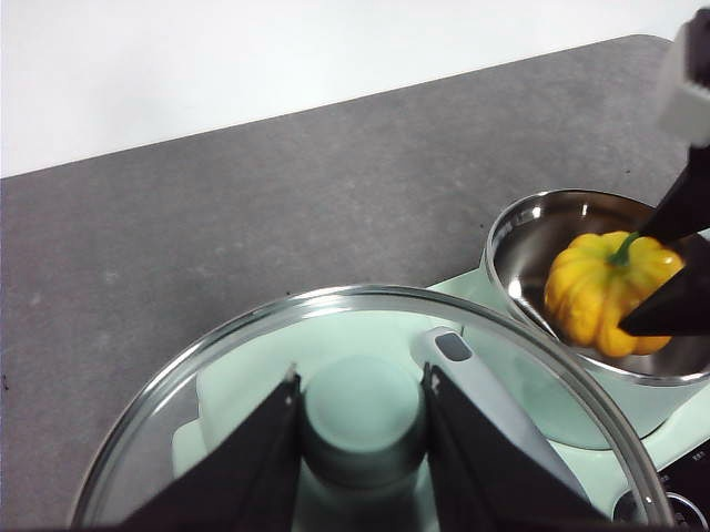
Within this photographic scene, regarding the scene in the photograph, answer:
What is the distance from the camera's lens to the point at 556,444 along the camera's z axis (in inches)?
12.02

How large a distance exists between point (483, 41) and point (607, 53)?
241 millimetres

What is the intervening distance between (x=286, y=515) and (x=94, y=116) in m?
0.572

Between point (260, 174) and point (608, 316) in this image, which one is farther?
point (260, 174)

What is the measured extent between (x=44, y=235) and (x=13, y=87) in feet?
0.494

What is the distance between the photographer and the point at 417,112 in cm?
68.7

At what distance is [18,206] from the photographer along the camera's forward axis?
52.4cm

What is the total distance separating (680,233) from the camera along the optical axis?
0.902 feet

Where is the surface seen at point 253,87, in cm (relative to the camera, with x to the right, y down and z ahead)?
(-13.5, -22.1, 62.1)

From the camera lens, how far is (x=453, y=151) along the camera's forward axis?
631 mm

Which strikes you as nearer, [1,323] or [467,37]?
[1,323]

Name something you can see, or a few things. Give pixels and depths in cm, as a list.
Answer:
- pumpkin (605, 288): 28.6 cm

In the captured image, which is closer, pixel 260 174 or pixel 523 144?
pixel 260 174

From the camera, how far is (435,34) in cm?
69.7

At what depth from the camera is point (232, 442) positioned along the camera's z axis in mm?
87

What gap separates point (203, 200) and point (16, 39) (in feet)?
0.726

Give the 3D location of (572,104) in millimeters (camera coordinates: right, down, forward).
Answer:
(297, -230, 718)

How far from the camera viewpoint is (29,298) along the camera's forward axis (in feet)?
1.465
